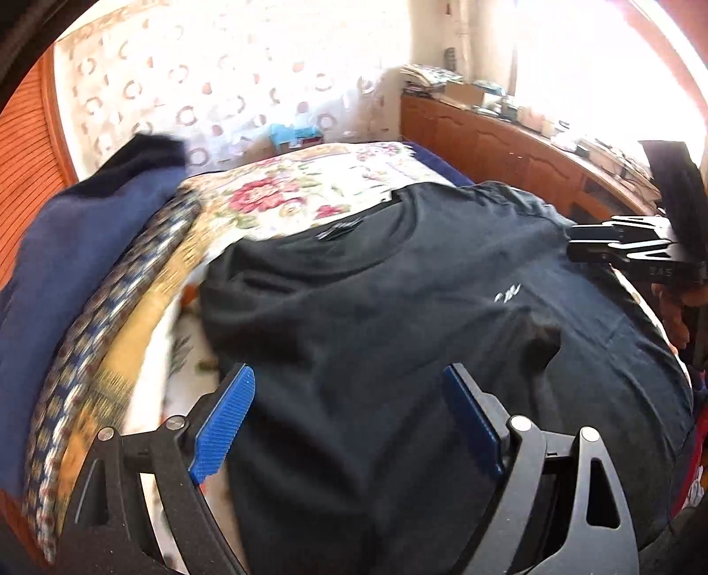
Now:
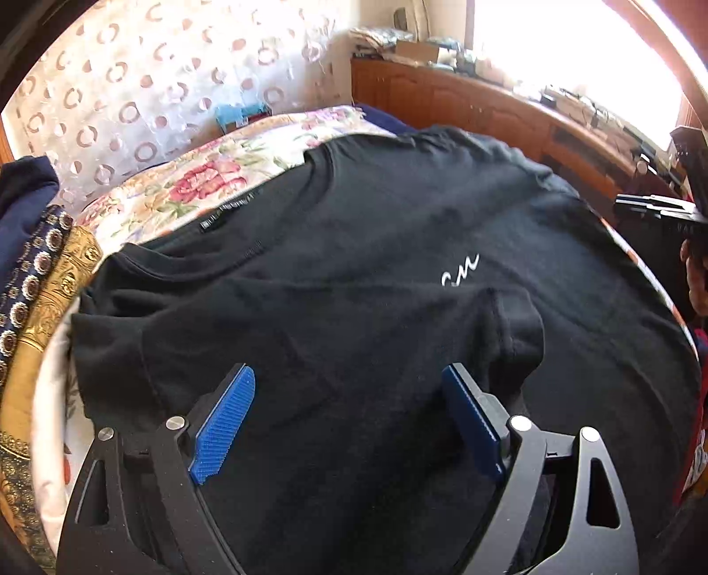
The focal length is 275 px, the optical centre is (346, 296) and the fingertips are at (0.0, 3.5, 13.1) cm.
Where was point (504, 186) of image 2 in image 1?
[539, 236]
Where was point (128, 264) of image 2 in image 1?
[255, 253]
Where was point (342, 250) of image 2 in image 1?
[431, 270]
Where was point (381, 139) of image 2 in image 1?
[449, 189]
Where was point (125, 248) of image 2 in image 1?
[242, 240]
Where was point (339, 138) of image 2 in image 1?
[417, 184]
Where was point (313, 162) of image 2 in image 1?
[402, 202]
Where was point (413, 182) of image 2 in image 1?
[475, 226]
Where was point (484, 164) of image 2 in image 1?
[526, 217]
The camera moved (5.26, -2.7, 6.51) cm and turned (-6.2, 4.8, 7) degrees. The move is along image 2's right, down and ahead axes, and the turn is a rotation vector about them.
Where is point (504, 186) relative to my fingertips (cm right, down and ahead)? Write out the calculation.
Match in image 1: (539, 236)
Lens distortion: too large to triangulate
Depth ~ 20.6 cm
Right of the camera ~ 14.4 cm
Down from the camera ~ -10.1 cm
Offset = (right, down, depth) - fingertips = (14.4, -10.1, 20.6) - (0.0, 3.5, 13.1) = (14.4, -13.6, 7.5) cm
If I closed now, would that point be between the fingertips? no
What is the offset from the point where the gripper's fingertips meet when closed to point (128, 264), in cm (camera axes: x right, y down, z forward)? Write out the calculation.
Match in image 1: (255, 253)
Lens distortion: too large to triangulate
Depth ~ 14.9 cm
Right of the camera ~ -15.6 cm
Down from the camera ~ -2.3 cm
Offset = (right, down, depth) - fingertips = (-15.6, -2.3, 14.9) - (0.0, 3.5, 13.1) = (-15.6, -5.8, 1.8) cm
If I closed now, would that point be between the fingertips? no
